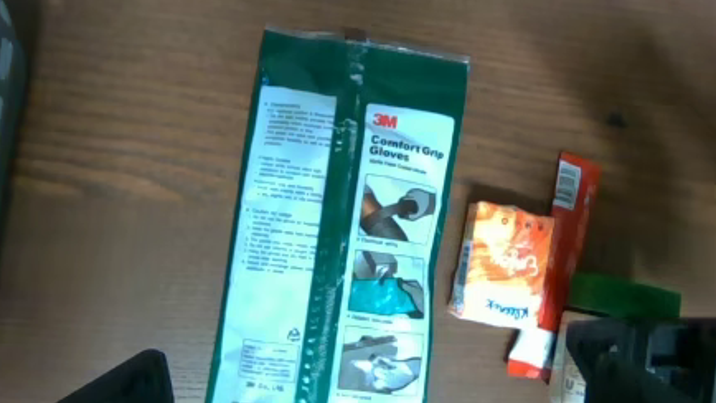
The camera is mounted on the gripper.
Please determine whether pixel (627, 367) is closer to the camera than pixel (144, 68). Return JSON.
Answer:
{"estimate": true}
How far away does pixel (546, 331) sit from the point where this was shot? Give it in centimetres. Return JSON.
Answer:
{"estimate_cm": 34.9}
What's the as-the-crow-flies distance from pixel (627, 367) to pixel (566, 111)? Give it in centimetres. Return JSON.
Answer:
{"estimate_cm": 32.8}
